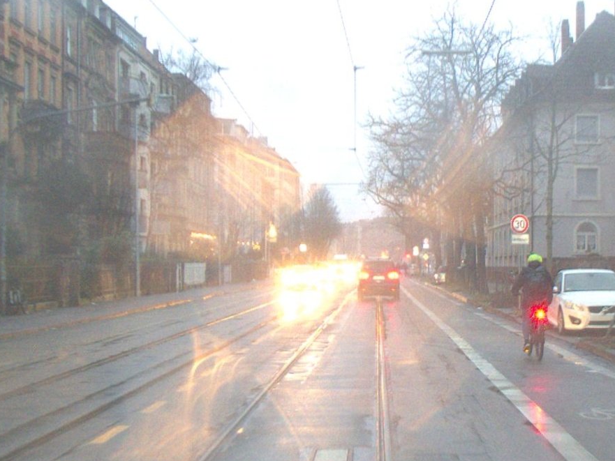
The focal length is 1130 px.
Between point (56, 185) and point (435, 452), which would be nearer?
point (435, 452)

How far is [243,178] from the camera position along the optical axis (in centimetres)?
6912

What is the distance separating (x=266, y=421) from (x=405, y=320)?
25551mm

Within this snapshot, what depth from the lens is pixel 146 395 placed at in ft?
47.8

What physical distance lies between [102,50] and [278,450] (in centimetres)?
6268

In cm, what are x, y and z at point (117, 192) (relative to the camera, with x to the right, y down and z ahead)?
(-796, -149, 4844)

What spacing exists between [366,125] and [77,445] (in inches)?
1892

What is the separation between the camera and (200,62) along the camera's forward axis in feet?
224

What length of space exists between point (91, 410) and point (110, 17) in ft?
205

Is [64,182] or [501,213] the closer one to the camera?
[501,213]

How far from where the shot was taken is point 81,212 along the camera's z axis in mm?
57723

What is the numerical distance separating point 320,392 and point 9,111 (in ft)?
119

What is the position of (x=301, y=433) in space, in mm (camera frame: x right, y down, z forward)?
(-58, 1868, 10882)

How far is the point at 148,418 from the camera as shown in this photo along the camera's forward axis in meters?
12.1

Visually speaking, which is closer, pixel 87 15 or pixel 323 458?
pixel 323 458

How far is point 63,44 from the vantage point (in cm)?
6254

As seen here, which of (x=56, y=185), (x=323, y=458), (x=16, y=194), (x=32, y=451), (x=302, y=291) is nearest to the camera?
(x=323, y=458)

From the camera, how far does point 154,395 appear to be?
48.1 ft

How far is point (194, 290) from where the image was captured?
68271 mm

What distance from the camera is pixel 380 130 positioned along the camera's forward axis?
57.8 meters

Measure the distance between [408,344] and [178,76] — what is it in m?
35.7

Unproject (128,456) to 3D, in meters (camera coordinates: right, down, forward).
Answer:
(-1.50, 1.82, 9.63)

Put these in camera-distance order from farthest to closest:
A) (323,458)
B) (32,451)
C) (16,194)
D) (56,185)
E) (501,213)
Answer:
(56,185)
(16,194)
(501,213)
(32,451)
(323,458)
